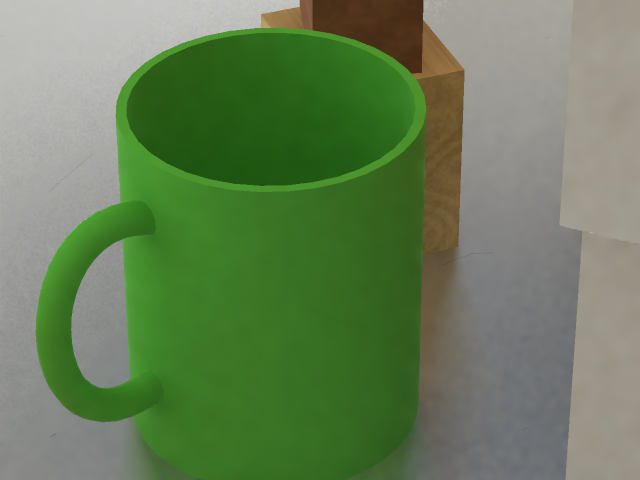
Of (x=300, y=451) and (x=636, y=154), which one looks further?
(x=300, y=451)

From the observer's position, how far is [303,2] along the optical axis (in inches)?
32.91

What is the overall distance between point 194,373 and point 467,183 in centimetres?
18.3

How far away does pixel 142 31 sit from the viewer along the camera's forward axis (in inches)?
38.39

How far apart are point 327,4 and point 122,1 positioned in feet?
0.686

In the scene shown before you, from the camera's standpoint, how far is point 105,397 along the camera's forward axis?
2.435 ft

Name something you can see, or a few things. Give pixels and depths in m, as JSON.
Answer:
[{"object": "mug", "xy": [259, 274], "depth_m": 0.712}]

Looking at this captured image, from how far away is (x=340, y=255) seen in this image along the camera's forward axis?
714 mm

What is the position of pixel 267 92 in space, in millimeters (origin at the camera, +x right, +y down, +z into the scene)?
(-16, -44, 778)

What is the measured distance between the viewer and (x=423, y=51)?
0.829 m

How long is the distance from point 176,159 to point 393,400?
97mm

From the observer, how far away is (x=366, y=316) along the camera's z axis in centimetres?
73.2

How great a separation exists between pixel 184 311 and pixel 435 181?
0.140 metres

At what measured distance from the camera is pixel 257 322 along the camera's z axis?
72.2 centimetres

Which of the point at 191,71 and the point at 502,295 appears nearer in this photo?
the point at 191,71

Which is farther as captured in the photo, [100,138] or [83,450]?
[100,138]

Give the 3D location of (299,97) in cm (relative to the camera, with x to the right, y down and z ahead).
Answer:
(-0.6, -4.3, 77.8)

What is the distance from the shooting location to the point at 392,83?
2.470 feet
